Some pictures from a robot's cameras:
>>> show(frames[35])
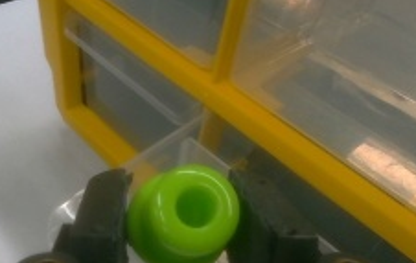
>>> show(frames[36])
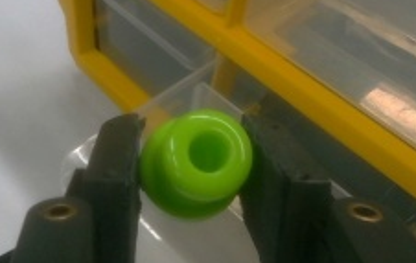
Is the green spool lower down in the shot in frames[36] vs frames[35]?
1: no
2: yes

1

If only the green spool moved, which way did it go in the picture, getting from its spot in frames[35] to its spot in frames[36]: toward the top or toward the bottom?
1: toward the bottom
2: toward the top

2

